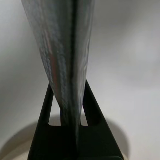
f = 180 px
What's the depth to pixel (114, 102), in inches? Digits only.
10.1

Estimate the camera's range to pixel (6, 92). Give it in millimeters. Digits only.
196

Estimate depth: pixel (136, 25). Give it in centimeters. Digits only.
22.0

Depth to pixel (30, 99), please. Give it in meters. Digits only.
0.212

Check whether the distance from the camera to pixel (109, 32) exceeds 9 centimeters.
yes

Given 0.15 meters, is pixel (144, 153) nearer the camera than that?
no

